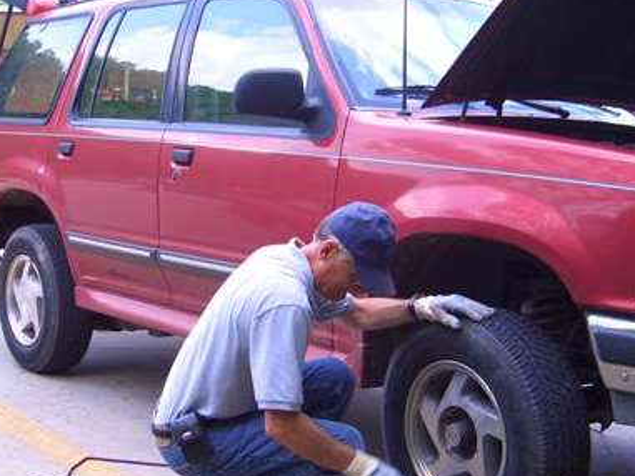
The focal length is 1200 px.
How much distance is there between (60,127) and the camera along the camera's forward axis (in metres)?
6.22

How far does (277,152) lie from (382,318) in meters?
1.01

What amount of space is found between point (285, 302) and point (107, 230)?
8.08 feet

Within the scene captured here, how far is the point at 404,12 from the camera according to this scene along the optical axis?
499 cm

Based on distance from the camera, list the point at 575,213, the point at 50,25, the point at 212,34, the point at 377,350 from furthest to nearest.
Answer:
the point at 50,25 → the point at 212,34 → the point at 377,350 → the point at 575,213

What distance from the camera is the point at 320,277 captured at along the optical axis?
11.9 ft

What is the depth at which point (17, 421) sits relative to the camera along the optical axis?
5690 millimetres

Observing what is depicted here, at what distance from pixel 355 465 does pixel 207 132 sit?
6.83 ft

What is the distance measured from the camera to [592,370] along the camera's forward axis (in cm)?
412

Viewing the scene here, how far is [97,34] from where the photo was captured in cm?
628

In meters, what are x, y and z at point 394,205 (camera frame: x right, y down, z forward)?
(0.27, -0.11, 4.24)

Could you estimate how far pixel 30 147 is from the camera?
643cm

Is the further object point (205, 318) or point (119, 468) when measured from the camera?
point (119, 468)

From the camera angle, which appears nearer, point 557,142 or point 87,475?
point 557,142

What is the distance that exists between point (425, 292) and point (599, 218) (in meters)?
0.95

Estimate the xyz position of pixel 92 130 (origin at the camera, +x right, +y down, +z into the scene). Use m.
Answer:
(-1.12, -0.53, 5.97)

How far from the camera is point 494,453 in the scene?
3.92m

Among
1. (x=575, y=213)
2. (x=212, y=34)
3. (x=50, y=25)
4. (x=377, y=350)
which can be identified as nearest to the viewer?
(x=575, y=213)

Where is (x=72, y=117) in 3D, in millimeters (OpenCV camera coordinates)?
(-1262, -622, 6187)

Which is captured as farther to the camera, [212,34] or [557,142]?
[212,34]

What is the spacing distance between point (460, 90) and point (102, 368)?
336cm

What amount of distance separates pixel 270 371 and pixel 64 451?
2.05 m

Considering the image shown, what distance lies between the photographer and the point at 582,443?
369cm
